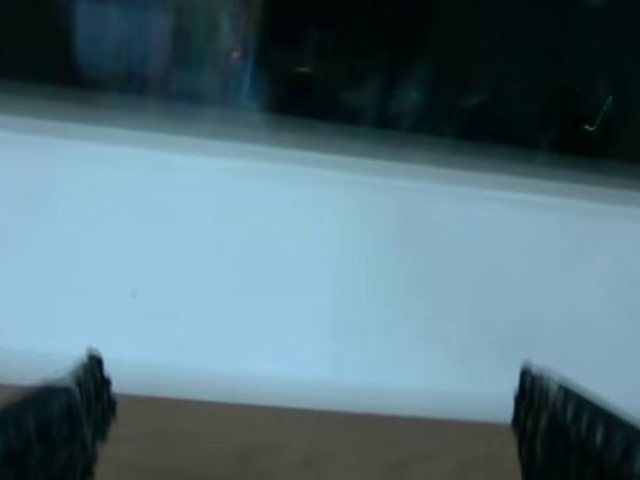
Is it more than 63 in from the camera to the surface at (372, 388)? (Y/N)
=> N
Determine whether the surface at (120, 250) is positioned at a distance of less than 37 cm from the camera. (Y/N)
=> N
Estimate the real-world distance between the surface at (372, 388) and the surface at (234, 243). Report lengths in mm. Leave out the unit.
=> 310
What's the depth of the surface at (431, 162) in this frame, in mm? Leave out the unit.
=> 559
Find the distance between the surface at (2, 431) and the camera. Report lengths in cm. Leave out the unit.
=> 6.7
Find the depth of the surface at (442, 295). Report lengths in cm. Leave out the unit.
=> 60.7
